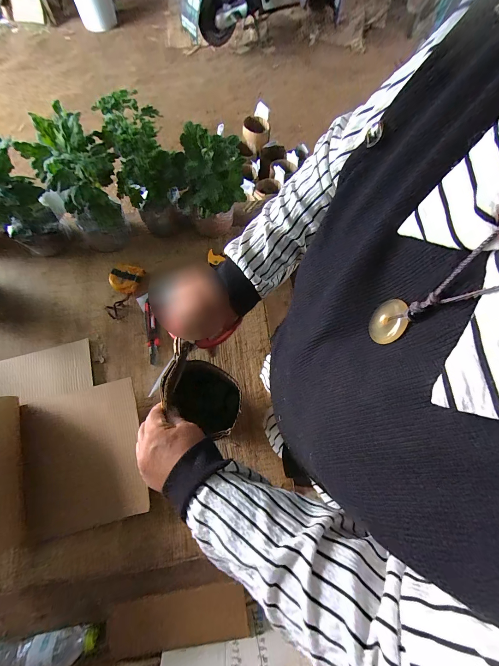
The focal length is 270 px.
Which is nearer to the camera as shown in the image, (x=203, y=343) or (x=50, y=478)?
(x=203, y=343)

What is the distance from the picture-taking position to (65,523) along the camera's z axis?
55.2cm

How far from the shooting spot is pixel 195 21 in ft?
5.27

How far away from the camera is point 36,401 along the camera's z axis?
24.38 inches

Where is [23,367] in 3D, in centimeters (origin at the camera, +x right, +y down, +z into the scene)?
(-55.3, 8.5, 65.7)

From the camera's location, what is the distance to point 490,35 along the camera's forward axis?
145mm

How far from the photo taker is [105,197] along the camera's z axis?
60.0cm

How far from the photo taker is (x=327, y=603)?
0.20m

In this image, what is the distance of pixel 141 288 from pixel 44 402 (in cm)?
35.2

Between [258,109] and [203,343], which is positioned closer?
[203,343]

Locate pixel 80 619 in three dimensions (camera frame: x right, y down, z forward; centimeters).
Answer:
(-32.9, 55.6, 52.2)

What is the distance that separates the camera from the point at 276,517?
24.6cm

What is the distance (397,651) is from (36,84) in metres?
2.46

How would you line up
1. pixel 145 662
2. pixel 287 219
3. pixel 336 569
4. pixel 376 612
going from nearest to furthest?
1. pixel 376 612
2. pixel 336 569
3. pixel 287 219
4. pixel 145 662

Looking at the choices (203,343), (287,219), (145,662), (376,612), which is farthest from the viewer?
(145,662)

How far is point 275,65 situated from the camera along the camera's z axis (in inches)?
75.98

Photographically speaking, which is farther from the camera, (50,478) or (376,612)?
(50,478)

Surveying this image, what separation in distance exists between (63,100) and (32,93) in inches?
6.38

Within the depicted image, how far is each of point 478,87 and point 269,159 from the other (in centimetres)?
118.8

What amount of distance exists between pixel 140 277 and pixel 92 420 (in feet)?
1.22

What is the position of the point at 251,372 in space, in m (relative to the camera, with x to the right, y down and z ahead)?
(0.005, 0.102, 0.690)

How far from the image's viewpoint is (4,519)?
52.2 centimetres

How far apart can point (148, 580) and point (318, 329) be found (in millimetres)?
644
